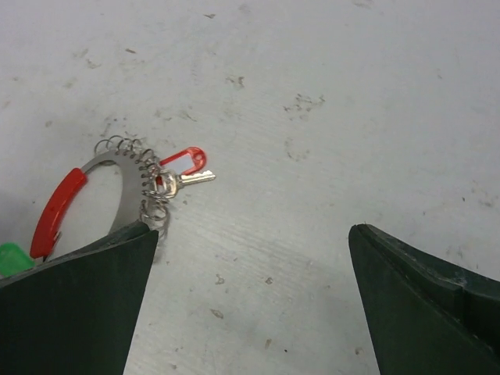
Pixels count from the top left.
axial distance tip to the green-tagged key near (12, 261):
48 mm.
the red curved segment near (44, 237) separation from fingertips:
213 mm.
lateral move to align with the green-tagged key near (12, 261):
Left 197 mm.
